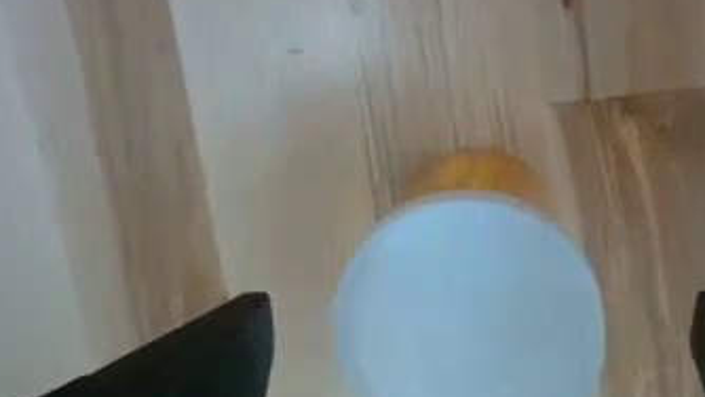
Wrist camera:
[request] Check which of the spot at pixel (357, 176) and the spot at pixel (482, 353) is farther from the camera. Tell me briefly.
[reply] Farther: the spot at pixel (357, 176)
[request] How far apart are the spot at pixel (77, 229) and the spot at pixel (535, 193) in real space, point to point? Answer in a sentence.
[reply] The distance is about 12.2 centimeters.
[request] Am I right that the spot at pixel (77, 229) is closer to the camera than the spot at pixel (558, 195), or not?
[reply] No.
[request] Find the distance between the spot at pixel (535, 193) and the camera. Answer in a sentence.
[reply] The camera is 16.1 centimeters from the spot at pixel (535, 193).
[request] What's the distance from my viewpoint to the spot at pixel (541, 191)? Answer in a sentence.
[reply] I'd estimate 16.4 centimeters.
